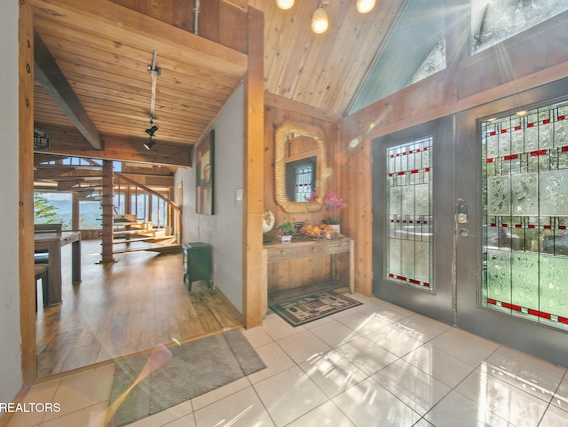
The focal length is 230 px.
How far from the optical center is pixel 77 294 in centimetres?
323

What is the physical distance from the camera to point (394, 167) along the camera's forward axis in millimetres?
2814

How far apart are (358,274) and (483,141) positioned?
2.06 meters

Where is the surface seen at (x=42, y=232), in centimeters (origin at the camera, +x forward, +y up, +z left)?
(336, -27, 341)

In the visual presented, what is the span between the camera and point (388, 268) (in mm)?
2900

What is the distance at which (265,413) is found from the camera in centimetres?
134

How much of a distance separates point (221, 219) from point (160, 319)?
4.37 ft

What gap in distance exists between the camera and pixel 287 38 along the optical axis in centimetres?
271

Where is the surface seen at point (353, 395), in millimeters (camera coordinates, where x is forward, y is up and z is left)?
(1460, -1156, -449)

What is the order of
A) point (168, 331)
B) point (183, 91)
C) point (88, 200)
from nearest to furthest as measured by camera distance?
point (168, 331) → point (183, 91) → point (88, 200)

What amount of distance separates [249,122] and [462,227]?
232cm

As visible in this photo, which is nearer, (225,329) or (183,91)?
(225,329)

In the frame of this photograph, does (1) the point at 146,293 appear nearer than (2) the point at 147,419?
No

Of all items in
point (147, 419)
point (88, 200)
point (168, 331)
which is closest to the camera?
point (147, 419)

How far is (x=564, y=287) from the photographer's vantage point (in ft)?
5.53

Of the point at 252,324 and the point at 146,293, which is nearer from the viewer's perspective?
the point at 252,324

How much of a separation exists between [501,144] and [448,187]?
524mm

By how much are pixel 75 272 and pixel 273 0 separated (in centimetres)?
462

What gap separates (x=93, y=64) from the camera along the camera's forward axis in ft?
7.52

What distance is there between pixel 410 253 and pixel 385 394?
1625mm

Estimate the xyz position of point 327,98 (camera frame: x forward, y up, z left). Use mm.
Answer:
(3321, 1662, -643)

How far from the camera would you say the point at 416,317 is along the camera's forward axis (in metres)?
2.48

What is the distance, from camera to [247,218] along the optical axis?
2307 millimetres
